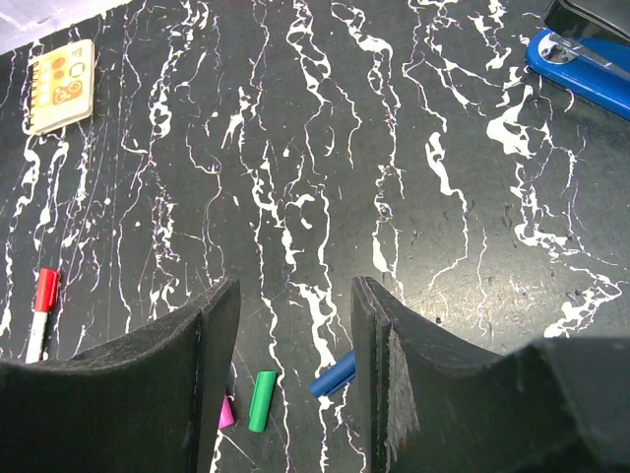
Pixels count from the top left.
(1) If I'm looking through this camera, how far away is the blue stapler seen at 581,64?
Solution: 0.268 m
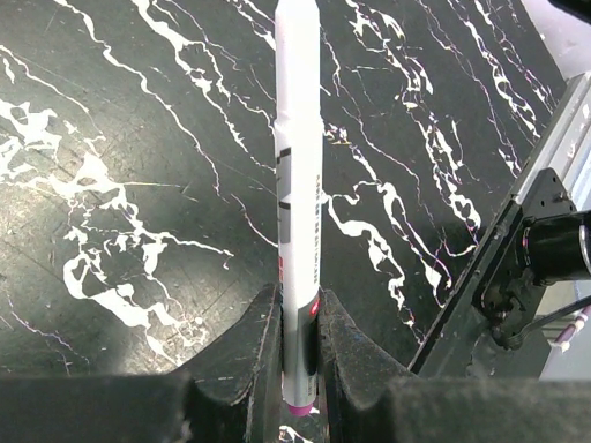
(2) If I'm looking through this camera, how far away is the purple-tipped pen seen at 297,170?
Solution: 0.094 m
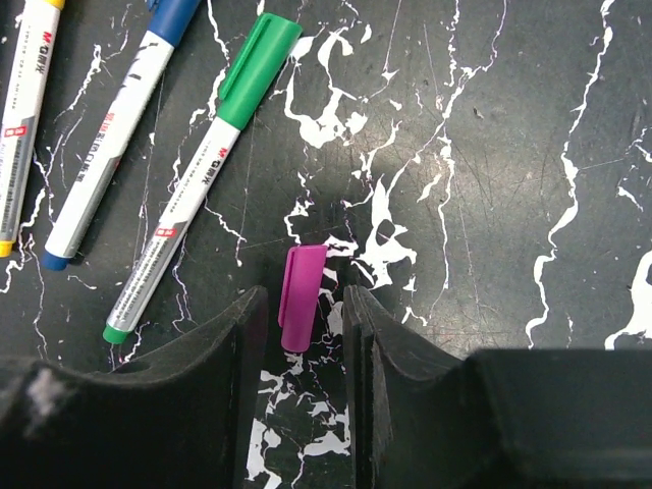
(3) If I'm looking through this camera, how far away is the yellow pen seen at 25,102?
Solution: 0.148 m
